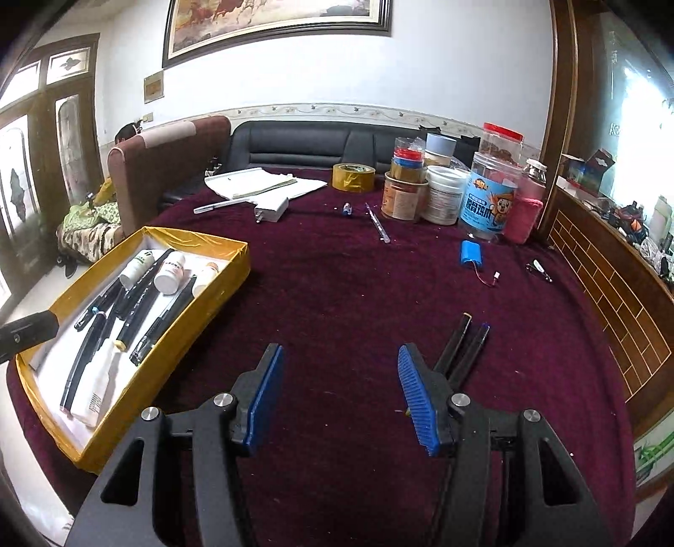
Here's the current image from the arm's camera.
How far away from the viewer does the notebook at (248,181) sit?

61.6 centimeters

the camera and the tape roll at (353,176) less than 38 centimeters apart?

no

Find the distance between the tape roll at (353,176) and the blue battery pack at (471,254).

33.4 centimeters

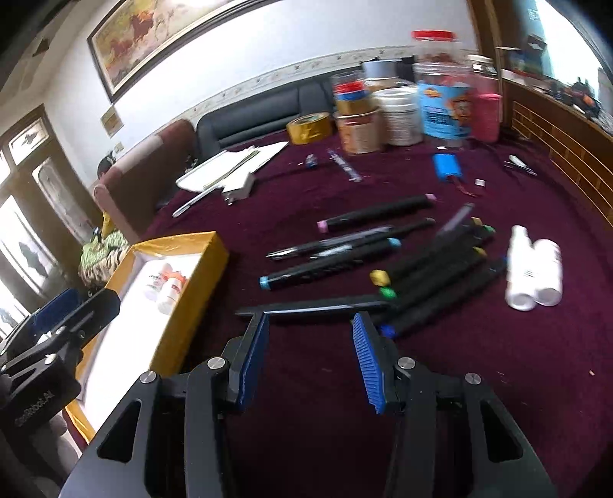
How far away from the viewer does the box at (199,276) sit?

24.0 centimeters

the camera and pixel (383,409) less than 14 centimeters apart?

yes

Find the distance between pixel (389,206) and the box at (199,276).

23.2 centimeters

